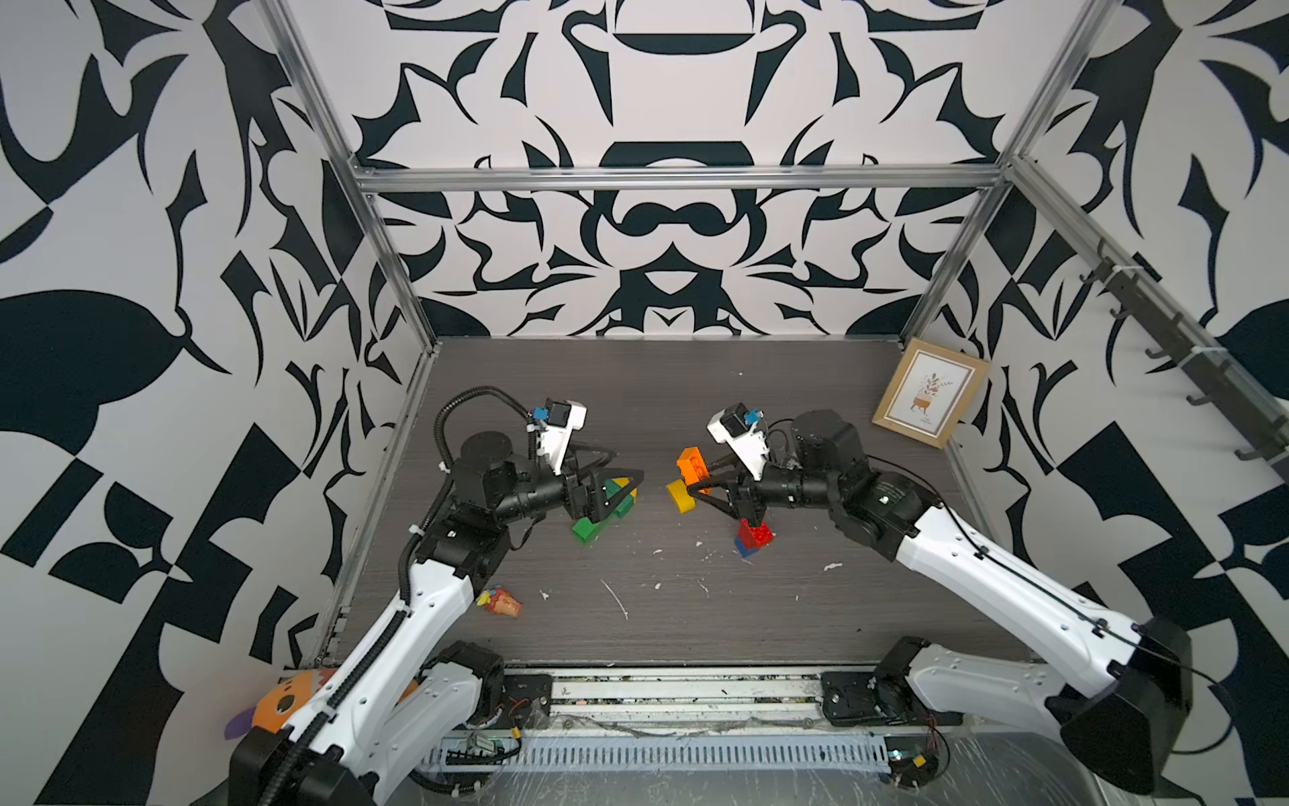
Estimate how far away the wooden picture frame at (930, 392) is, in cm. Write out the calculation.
Real size: about 18.7 cm
Edge pixels: (913, 435), (947, 349)
Size in pixels = sqrt((947 - 913)^2 + (435 - 349)^2) = 92 px
Focal length: about 510 px
Distance from the camera = focal length * real size / size in pixels = 510 * 18.7 / 92 = 103.7 cm
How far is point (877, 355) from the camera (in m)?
1.258
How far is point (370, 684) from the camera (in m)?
0.437
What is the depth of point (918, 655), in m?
0.655
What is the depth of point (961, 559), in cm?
48.2
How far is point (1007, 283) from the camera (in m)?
0.945
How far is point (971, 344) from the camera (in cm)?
104.8
